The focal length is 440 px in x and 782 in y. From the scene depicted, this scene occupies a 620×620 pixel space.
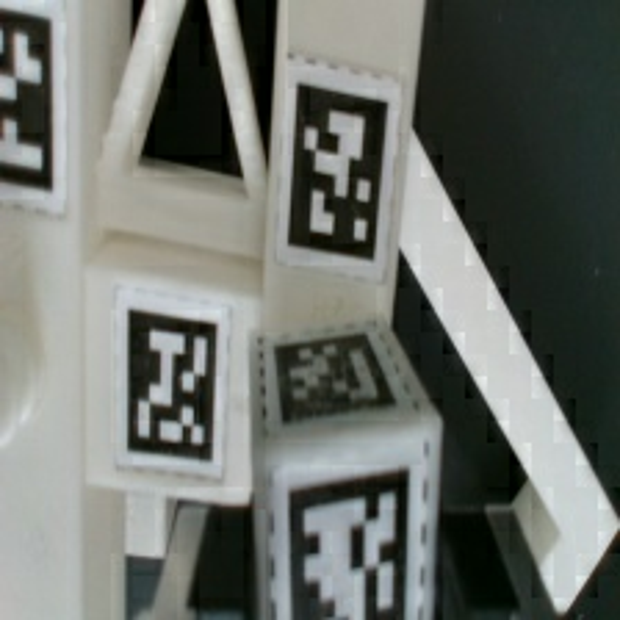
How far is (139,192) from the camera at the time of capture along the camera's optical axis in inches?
5.78

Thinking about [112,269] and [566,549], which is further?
[566,549]

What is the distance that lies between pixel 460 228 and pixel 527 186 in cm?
5.0

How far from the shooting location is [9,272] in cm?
13.9

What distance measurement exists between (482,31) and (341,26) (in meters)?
0.083

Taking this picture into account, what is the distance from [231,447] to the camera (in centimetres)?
15.1

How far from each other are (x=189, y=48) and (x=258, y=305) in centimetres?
7.9

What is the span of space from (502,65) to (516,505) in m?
0.121

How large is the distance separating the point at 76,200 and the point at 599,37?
0.688ft

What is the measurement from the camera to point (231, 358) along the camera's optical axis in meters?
0.147

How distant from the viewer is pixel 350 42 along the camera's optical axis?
0.136 meters

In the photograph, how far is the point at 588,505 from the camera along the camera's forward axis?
191 mm

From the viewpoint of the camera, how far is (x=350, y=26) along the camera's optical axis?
0.443 ft

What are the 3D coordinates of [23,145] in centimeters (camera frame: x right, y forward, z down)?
(-8.9, 13.4, -2.8)

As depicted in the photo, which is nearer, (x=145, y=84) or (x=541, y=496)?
(x=145, y=84)

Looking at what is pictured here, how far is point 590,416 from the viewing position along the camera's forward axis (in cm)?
21.6

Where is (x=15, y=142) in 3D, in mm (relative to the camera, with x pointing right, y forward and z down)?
(-91, 134, -28)

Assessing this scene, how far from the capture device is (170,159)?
0.620ft

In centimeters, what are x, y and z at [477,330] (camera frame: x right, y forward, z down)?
(6.5, 17.6, 0.6)

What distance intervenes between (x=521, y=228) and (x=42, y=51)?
0.190m

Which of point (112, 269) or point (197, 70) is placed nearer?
point (112, 269)
